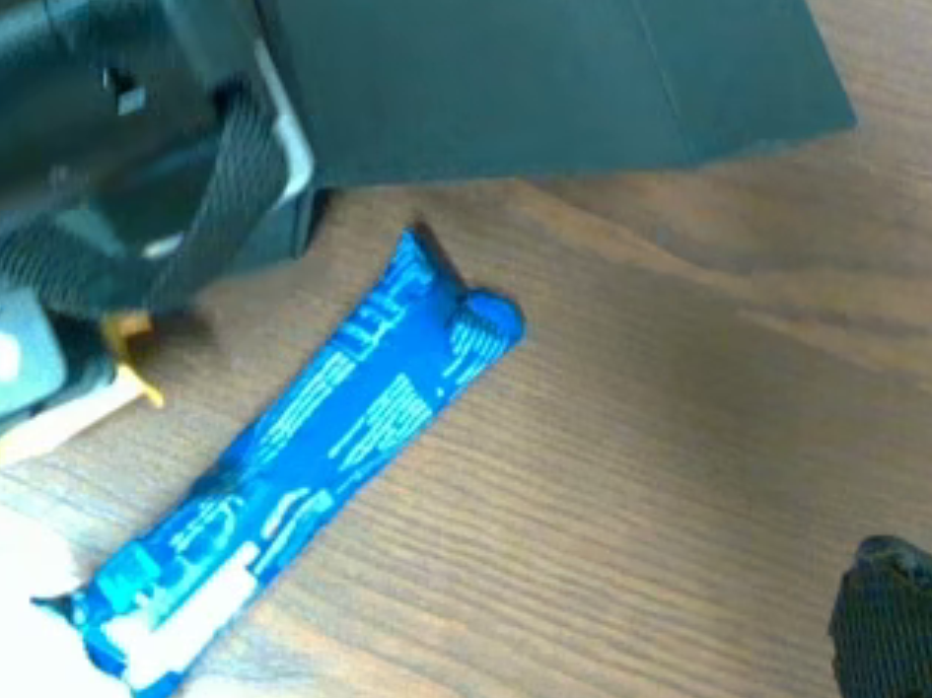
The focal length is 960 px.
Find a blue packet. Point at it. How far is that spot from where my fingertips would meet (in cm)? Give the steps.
Where the fingertips would meet: at (362, 617), depth ≈ 9.5 cm
Blue packet: at (427, 332), depth ≈ 32.2 cm
Forward = object depth - fingertip depth = 32.2 - 9.5 = 22.7 cm
Right of the fingertips ≈ 2.1 cm
Down from the fingertips ≈ -1.2 cm
Distance = sqrt(forward^2 + right^2 + down^2) = sqrt(22.7^2 + 2.1^2 + (-1.2)^2) = 22.8 cm
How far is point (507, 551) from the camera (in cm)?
34.8
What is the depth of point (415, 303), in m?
0.325
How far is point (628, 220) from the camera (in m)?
0.385
